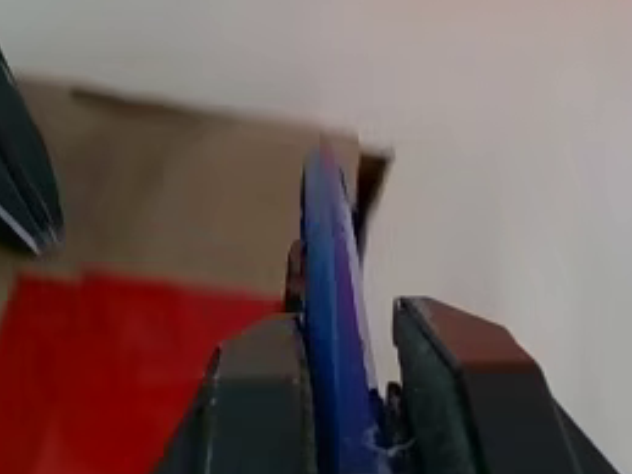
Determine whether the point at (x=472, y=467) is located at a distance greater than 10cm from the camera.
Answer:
No
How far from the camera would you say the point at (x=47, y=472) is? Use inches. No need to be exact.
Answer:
6in
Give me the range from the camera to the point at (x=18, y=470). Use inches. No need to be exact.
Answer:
6in
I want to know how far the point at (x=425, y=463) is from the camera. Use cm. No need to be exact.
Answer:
8cm
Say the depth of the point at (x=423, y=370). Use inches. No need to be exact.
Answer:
3in
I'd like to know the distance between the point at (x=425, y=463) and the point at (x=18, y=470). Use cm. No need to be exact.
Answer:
9cm
